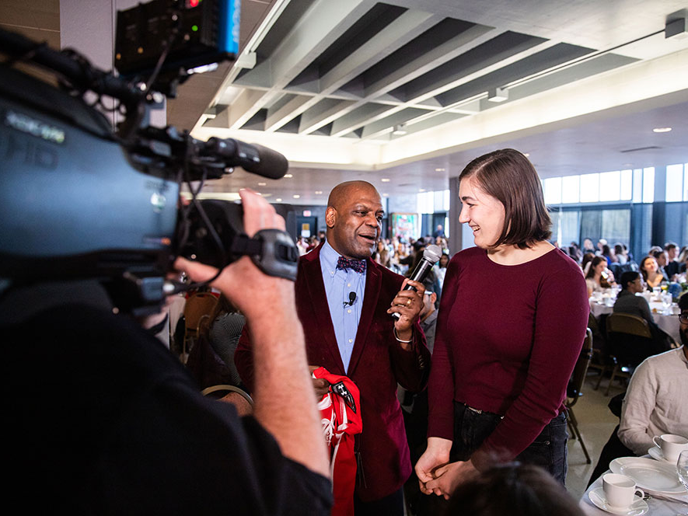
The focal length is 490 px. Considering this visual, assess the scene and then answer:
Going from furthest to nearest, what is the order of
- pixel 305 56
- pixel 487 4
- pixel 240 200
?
1. pixel 305 56
2. pixel 487 4
3. pixel 240 200

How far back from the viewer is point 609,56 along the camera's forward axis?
5.01 metres

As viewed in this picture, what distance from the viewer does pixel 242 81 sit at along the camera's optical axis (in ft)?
17.9

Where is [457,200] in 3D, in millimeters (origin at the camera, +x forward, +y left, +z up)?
(10452, -2420, 1215)

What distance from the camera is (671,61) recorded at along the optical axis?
16.0 ft

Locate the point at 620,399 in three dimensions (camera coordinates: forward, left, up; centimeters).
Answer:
(305, -174, -89)

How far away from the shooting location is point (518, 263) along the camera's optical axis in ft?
4.97

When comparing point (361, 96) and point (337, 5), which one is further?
point (361, 96)

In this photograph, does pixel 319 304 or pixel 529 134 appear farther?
pixel 529 134

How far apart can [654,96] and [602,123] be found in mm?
844

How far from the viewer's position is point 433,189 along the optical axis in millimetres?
15107

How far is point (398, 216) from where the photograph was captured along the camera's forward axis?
2251 centimetres

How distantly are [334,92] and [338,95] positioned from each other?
0.07m

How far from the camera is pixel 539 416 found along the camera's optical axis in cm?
137

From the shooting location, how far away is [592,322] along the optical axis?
18.8ft

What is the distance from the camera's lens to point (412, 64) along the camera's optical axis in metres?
4.94

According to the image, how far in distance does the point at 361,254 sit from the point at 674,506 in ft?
4.27

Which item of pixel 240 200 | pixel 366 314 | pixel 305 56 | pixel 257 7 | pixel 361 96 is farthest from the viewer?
pixel 361 96

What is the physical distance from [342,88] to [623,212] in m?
14.0

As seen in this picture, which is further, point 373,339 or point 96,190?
point 373,339

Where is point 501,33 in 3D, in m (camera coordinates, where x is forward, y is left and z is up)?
(4.04, -1.30, 1.85)

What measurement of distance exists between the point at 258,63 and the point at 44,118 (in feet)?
18.0

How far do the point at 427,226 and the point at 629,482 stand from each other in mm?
24010
